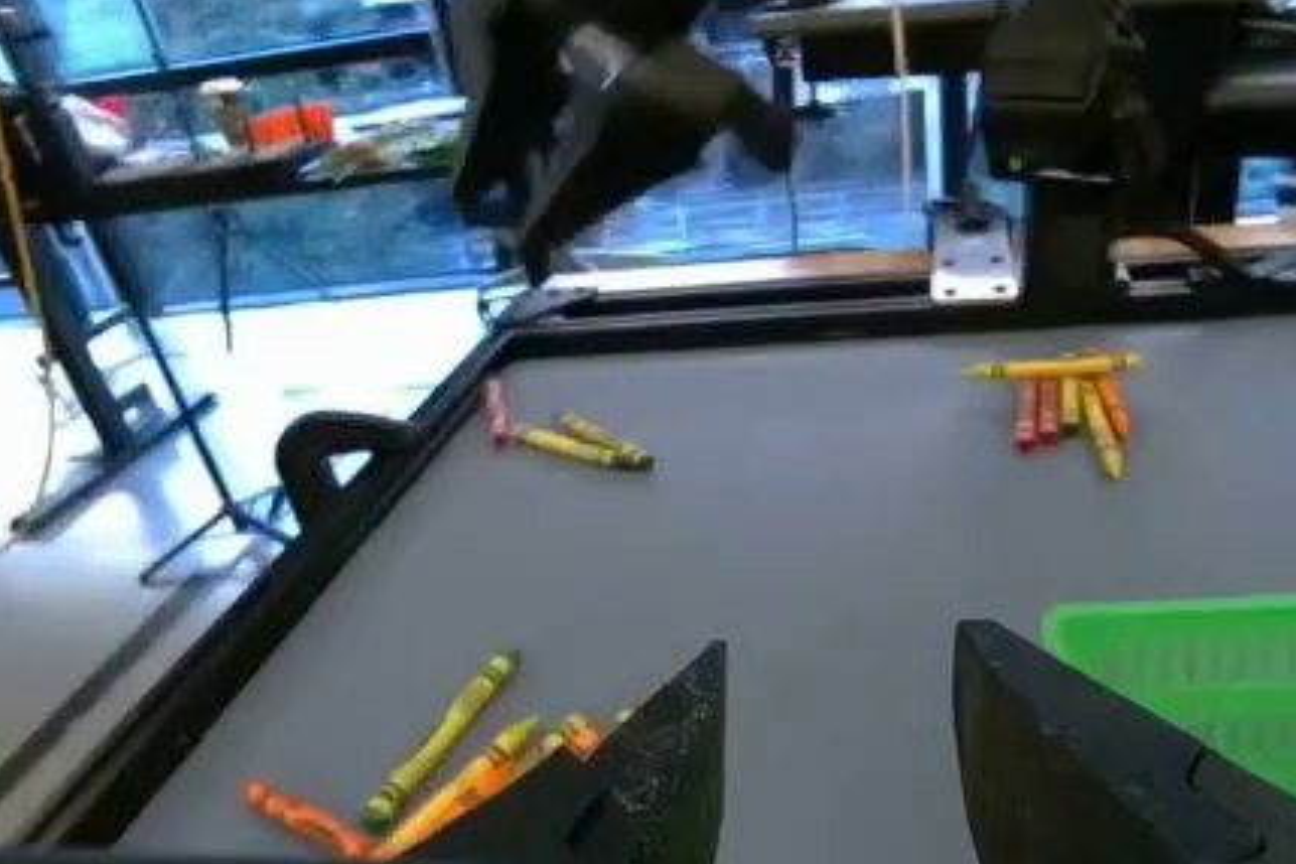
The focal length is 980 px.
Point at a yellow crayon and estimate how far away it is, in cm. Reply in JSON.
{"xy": [487, 684], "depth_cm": 36.5}
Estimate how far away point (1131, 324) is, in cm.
57.2
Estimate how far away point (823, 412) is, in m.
0.530
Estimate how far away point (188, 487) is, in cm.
250.5
